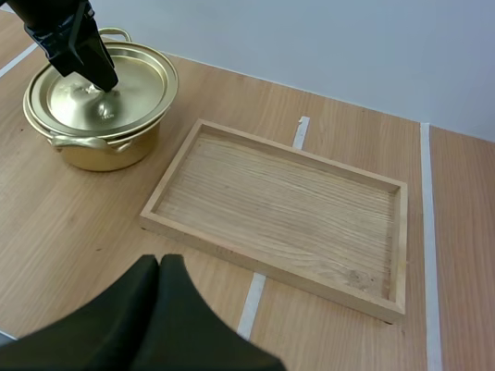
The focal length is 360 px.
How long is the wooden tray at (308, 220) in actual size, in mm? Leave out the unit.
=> 258
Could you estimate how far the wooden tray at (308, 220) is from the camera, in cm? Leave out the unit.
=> 38.8
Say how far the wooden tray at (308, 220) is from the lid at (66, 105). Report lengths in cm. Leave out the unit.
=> 29.3
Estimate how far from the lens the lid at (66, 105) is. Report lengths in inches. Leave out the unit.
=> 15.4
